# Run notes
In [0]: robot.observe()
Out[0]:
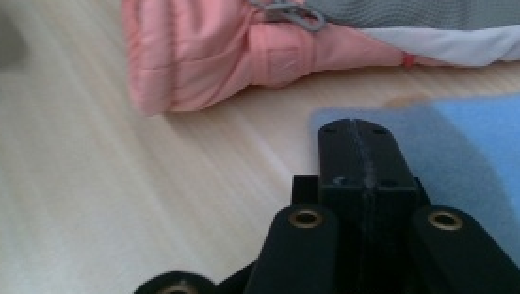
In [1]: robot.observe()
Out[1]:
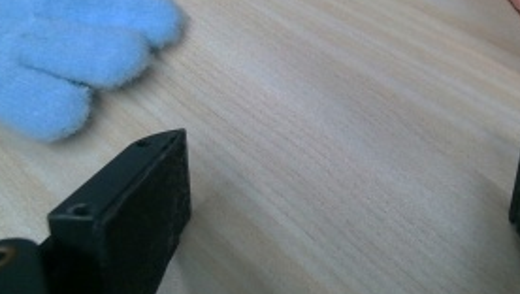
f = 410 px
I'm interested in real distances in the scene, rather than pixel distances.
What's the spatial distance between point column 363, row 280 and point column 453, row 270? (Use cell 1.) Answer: That's roughly 0.022 meters.
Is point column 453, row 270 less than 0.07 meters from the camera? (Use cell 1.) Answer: no
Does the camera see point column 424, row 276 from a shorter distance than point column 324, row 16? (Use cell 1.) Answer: yes
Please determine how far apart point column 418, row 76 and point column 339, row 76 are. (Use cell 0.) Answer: About 0.032 meters apart.
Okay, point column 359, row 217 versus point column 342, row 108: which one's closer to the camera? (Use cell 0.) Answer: Point column 359, row 217 is the nearer one.
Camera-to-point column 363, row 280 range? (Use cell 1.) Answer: Somewhere near 0.096 meters.
